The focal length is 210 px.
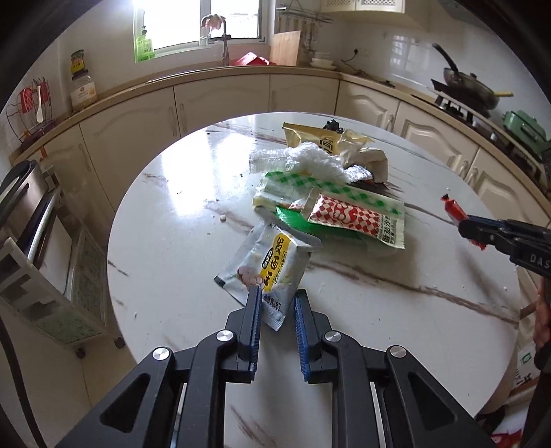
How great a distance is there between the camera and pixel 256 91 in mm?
1030

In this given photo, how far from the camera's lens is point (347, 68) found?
4.563 feet

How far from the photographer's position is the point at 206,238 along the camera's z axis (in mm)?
211

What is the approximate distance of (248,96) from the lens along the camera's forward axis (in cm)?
103.3

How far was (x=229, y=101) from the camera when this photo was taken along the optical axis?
1.006m

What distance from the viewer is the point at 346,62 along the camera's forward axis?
145.9cm

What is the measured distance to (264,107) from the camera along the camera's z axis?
3.701 feet

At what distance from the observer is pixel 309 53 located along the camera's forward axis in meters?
1.343
